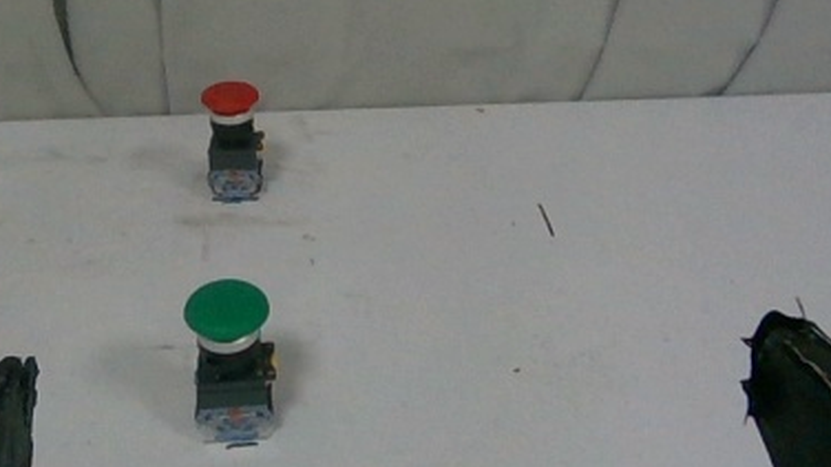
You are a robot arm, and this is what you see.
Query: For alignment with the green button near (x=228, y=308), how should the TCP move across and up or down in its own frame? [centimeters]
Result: 3.5cm to the left / 18.3cm down.
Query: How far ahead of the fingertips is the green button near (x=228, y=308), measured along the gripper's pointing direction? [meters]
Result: About 0.232m.
